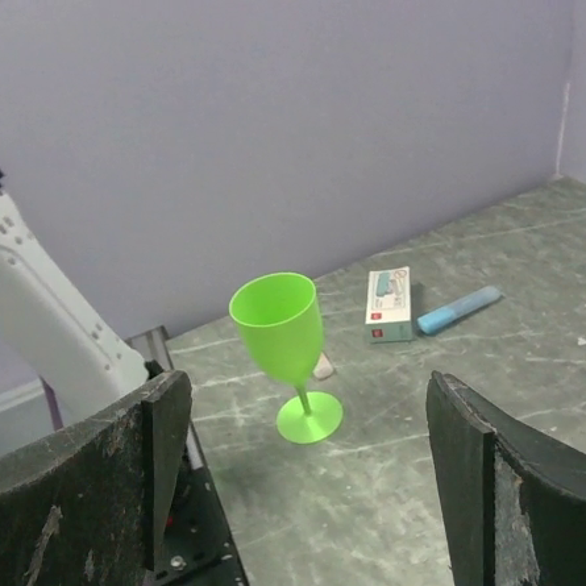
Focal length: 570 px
If the gripper fingers can only open to 30 millimeters, is the small box located at 387,283 narrow enough to fit between them?
A: No B: Yes
A: No
Please state how far the small box located at 387,283 has to travel left/right, up/down and forward/back, in directions relative to the camera, to get to the blue marker located at 445,315.
A: left: 67 millimeters; down: 41 millimeters; back: 43 millimeters B: left: 67 millimeters; up: 41 millimeters; back: 43 millimeters C: right: 67 millimeters; down: 41 millimeters; back: 43 millimeters D: right: 67 millimeters; up: 41 millimeters; back: 43 millimeters
C: right: 67 millimeters; down: 41 millimeters; back: 43 millimeters
